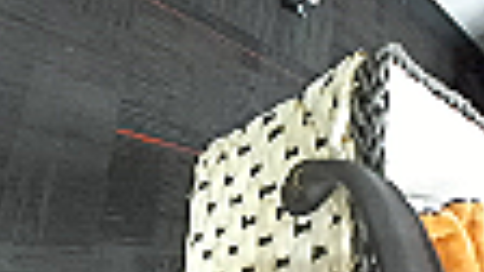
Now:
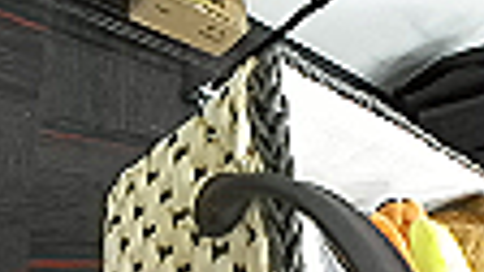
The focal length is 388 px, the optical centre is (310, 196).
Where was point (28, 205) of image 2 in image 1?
[122, 69]
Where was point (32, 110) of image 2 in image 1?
out of view
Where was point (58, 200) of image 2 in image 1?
[151, 73]
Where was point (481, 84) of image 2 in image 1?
out of view
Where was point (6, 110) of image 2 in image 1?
out of view
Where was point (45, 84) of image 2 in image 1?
out of view
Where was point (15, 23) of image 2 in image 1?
out of view
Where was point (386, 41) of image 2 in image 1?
out of view
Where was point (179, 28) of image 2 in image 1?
out of view
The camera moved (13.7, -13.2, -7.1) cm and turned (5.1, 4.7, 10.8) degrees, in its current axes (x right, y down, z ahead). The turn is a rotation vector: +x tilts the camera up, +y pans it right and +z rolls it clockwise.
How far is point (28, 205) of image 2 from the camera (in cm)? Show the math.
Match in image 1: (122, 69)
Lens distortion: small
Without the rotation = (122, 69) rotated by (-5.1, -4.7, -10.8) degrees = (68, 142)
Shift in y = 142 - 205 = -63 px
Pixels from centre = 142 - 196 = -54 px
Depth = (focal length * move down - pixels from centre * move ahead) / shift = (388 * (-13.2) - (-54) * (-7.1)) / (-63) = (-5121.6 - 383.4) / (-63) = -5505 / (-63) = 87.4 cm
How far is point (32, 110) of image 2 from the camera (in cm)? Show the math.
Match in image 1: out of view, so can't triangulate
Depth by eye: about 94.3 cm
